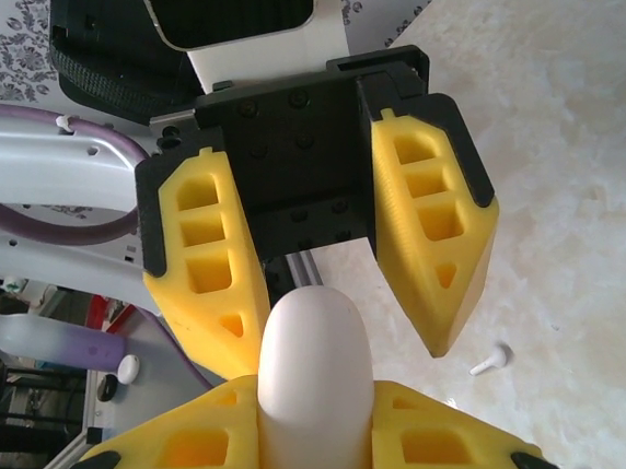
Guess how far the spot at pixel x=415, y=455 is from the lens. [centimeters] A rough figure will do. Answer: 6 centimeters.
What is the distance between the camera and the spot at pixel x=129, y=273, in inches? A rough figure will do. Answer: 16 inches.
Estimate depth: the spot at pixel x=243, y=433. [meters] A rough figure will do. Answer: 0.07 meters.
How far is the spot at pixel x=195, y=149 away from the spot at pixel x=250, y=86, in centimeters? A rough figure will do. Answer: 3 centimeters.
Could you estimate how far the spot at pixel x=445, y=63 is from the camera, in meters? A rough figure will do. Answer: 0.51 meters.
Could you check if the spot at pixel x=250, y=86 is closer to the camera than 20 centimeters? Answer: Yes.
